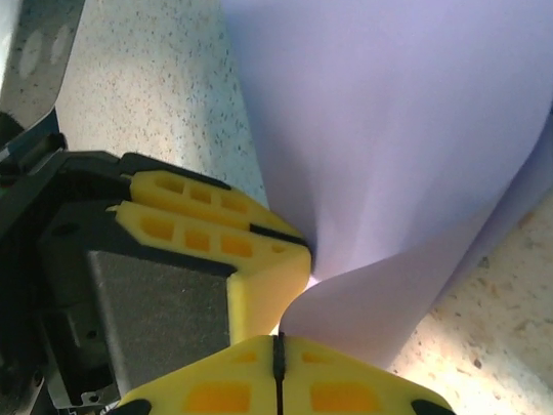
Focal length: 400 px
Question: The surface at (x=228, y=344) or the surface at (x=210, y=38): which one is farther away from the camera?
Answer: the surface at (x=210, y=38)

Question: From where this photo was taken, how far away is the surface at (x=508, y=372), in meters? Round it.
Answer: 0.09 m

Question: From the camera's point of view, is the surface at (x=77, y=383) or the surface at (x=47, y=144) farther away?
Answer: the surface at (x=47, y=144)

